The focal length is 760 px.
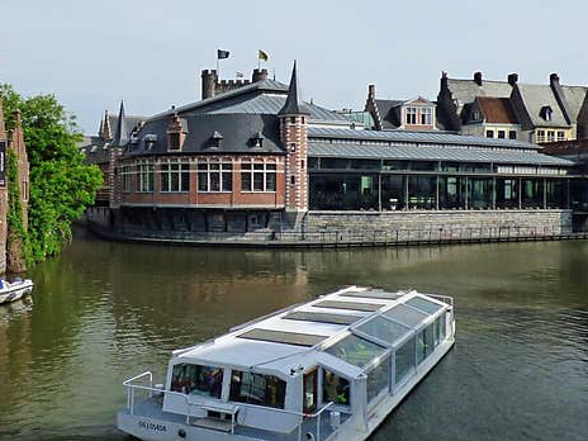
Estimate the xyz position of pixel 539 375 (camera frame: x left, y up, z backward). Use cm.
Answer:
(-671, -427, -2118)

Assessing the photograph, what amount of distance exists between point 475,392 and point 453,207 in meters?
54.4

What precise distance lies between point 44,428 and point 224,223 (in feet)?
155

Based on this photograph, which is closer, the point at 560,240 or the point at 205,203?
the point at 205,203

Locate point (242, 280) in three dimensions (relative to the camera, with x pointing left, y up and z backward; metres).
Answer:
(2.85, -3.31, -41.44)

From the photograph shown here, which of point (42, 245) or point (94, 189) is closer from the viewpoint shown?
point (42, 245)

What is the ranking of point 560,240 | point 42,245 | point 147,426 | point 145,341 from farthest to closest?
point 560,240 → point 42,245 → point 145,341 → point 147,426

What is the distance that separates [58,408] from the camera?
683 inches

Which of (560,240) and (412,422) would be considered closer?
(412,422)

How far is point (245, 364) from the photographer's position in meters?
14.9

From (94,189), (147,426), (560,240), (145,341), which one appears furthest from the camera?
(560,240)

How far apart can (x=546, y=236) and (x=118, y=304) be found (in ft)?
176

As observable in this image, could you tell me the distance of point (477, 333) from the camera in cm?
2686

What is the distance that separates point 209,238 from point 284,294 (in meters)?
27.4

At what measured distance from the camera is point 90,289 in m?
36.7

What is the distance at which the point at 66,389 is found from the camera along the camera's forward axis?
18.9 meters

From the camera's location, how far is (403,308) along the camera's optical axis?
22.4 metres

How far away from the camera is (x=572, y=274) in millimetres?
45526

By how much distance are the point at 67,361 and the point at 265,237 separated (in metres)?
40.8

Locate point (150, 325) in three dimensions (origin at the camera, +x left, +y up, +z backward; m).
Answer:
(5.35, -3.88, -27.72)

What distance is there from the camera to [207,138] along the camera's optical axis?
6336 centimetres

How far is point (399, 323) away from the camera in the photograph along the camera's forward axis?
20478 millimetres

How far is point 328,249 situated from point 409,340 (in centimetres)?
4175
